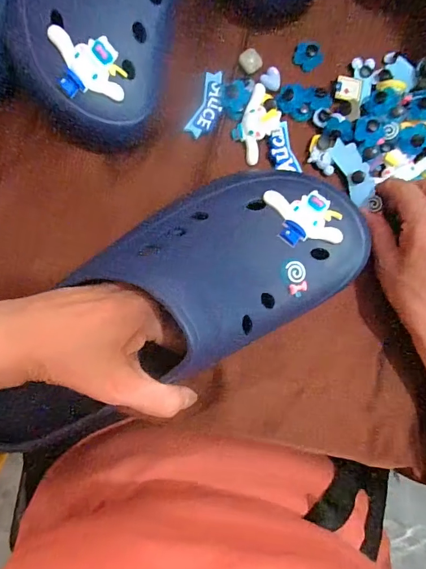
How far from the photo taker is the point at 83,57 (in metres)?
0.27

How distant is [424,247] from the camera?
280 mm

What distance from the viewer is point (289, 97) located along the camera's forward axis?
13.49 inches

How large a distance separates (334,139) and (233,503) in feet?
0.97

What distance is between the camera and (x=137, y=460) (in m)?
0.31

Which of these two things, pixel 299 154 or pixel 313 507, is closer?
pixel 313 507

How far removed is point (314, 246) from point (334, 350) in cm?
10.7

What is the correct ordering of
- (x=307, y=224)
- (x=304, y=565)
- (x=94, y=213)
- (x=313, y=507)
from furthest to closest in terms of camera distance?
1. (x=94, y=213)
2. (x=313, y=507)
3. (x=307, y=224)
4. (x=304, y=565)

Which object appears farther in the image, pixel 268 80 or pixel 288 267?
pixel 268 80

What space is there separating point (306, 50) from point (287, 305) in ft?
0.78

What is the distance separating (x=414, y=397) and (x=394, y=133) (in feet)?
0.72

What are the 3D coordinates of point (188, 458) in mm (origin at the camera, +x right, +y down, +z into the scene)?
(-19, 137, 316)

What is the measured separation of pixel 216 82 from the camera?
0.35 m

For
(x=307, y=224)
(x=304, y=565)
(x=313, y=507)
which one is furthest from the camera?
(x=313, y=507)

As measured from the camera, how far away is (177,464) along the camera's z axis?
310 millimetres

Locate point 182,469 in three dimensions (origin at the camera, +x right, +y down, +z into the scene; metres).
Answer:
(-0.023, 0.141, 0.307)

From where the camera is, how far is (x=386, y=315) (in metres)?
0.34

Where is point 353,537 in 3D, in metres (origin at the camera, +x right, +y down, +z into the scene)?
(0.111, 0.199, 0.316)

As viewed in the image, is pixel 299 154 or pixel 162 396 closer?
pixel 162 396

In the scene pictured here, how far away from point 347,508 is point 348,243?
20.3 cm

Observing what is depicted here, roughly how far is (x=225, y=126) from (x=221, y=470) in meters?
0.28

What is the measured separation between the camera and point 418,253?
11.17 inches

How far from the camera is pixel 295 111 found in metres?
0.35
